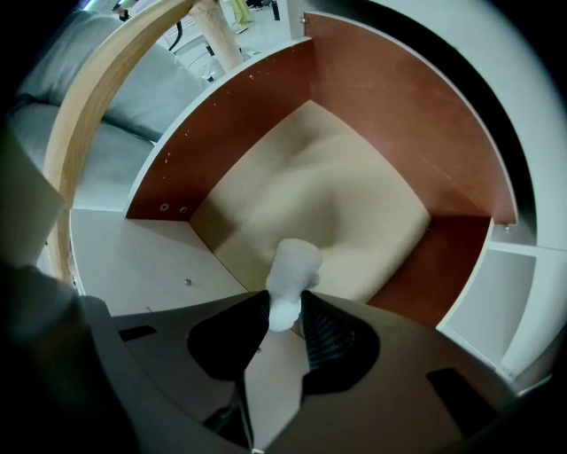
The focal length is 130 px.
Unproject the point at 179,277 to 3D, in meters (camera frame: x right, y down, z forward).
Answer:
(-0.105, 0.053, 0.108)

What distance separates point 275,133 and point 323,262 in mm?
190

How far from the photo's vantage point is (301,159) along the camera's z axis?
16.6 cm

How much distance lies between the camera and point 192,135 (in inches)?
3.81

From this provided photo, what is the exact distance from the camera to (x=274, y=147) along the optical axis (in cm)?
17.1

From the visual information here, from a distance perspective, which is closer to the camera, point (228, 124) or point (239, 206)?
point (228, 124)

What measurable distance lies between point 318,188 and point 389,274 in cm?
15.4

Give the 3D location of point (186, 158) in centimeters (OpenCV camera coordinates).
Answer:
(-10.1, -6.8, 11.1)

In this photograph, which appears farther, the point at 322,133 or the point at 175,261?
the point at 322,133

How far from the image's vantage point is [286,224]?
0.555 ft

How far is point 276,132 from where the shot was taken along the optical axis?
0.559ft

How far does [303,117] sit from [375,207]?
16.4cm

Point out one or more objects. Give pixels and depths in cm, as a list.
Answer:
- open drawer (257, 124): 14.7 cm

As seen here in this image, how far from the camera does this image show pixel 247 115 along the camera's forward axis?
125 millimetres

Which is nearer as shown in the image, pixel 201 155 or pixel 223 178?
pixel 201 155

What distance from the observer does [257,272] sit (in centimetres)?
17.4

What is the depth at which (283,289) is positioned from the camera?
0.103m

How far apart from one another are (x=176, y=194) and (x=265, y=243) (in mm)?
127
